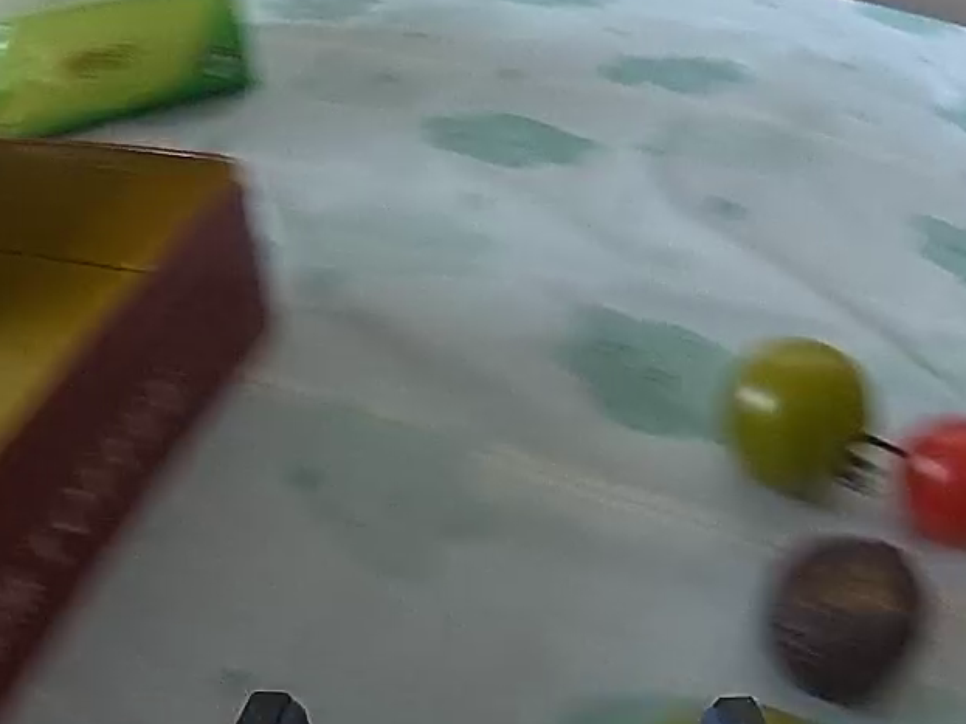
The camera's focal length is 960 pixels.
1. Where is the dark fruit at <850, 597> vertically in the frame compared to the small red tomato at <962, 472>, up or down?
down
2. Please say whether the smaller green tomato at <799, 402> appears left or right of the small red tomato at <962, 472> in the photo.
left
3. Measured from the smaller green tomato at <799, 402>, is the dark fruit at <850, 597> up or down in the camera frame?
down
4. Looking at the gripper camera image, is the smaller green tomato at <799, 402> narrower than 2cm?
nope
